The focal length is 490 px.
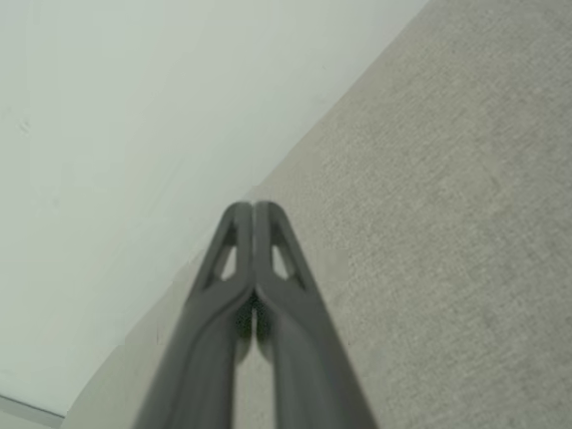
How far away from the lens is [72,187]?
2.404 feet

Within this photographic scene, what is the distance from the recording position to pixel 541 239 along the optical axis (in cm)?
19.8

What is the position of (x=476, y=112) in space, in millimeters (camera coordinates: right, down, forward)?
(100, -55, 262)

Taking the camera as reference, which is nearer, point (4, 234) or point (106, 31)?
point (106, 31)

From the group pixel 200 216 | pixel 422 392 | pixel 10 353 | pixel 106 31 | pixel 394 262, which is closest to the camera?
pixel 422 392

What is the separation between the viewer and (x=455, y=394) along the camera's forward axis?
198 millimetres

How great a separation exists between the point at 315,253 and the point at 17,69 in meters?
0.526

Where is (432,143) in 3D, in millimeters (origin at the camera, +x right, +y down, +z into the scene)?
(82, -41, 281)

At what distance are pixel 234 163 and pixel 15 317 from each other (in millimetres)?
575

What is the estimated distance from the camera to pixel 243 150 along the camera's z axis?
69.3 centimetres

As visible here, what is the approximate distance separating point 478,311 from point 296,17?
473 millimetres

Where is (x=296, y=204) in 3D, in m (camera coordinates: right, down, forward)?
(0.008, -0.009, 0.389)

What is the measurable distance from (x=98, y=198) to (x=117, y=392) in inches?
12.26

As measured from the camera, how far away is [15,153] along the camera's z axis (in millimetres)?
694

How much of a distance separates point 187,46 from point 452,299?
0.498 meters

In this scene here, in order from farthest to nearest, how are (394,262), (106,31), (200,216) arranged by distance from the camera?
(200,216) > (106,31) > (394,262)

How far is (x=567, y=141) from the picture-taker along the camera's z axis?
20.9cm

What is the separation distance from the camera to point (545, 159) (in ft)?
0.699

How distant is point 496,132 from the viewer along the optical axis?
0.797 feet

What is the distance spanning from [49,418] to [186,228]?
28.81 inches

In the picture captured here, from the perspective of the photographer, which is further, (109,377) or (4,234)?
(4,234)

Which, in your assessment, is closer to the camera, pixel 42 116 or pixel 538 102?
pixel 538 102

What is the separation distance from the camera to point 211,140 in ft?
2.239
